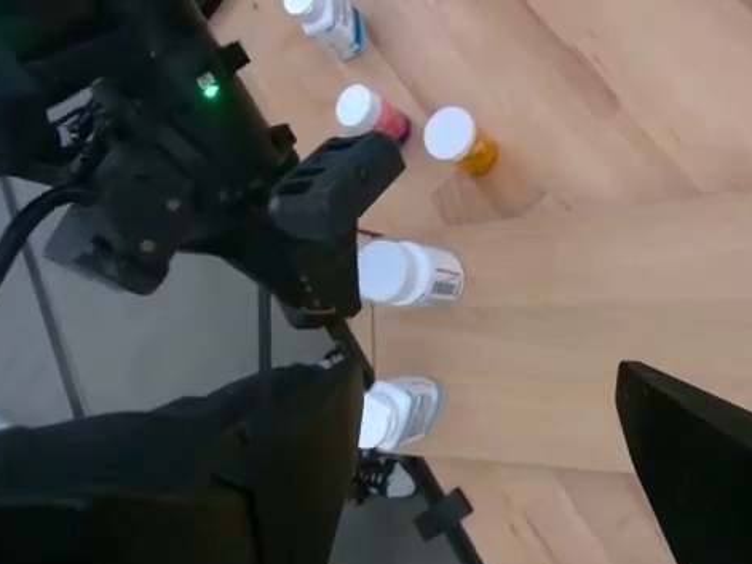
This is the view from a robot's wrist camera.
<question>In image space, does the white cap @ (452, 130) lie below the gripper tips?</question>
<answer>no</answer>
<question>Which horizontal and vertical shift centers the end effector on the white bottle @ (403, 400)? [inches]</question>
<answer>left 1.7 inches and down 6.1 inches</answer>
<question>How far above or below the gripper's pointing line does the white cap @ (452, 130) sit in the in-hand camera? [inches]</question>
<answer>up 1.2 inches</answer>
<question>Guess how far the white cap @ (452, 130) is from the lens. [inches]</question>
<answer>16.9 inches</answer>
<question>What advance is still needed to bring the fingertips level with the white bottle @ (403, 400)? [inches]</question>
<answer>9.4 inches</answer>
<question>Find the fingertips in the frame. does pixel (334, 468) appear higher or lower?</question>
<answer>lower</answer>
